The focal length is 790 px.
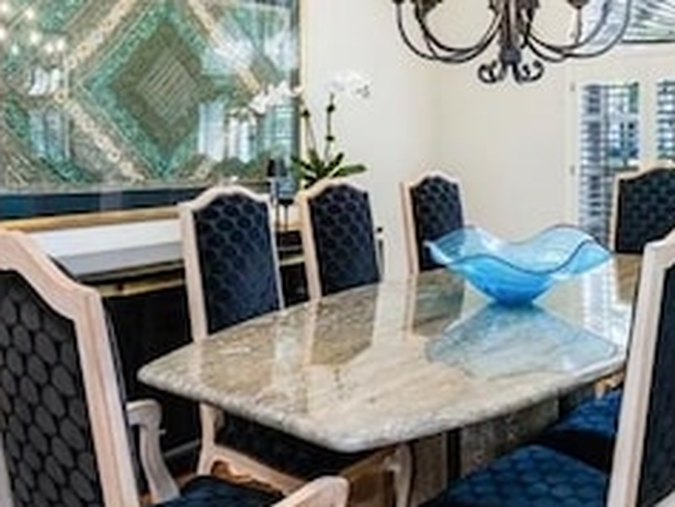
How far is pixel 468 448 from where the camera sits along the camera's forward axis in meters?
2.42

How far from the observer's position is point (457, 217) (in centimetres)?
345

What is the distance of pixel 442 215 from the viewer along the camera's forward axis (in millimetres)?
3397

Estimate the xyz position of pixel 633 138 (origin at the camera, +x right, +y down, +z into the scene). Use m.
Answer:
(1.65, -0.66, 4.29)

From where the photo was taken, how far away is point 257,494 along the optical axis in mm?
1785

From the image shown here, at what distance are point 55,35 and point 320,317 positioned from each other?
64.3 inches

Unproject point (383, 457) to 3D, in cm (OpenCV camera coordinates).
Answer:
(18, 75, 311)

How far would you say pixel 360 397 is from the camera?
1694 millimetres

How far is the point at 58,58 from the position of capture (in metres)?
3.06

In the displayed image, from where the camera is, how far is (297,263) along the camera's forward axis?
3.38 metres

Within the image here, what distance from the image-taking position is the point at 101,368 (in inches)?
43.5

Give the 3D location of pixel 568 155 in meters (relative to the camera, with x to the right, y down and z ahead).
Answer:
(1.35, -0.59, 4.52)

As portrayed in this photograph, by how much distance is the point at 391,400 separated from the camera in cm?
168
